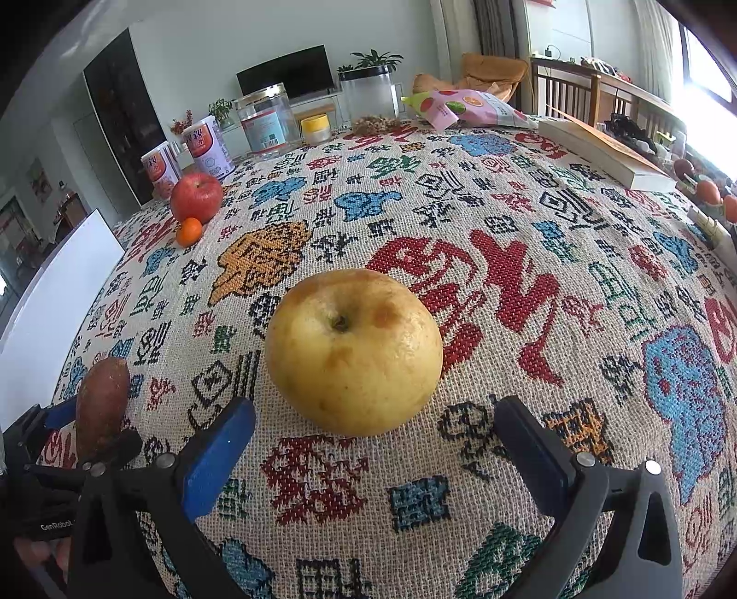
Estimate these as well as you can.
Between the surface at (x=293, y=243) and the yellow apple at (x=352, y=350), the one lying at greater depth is the surface at (x=293, y=243).
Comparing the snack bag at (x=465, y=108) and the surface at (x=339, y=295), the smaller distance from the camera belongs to the surface at (x=339, y=295).
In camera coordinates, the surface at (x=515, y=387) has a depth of 114 mm.
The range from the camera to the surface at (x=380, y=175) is 269 mm.
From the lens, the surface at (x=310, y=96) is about 2059 mm away.
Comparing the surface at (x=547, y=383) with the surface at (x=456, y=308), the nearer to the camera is the surface at (x=547, y=383).
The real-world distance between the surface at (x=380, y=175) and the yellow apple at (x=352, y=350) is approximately 242 mm.
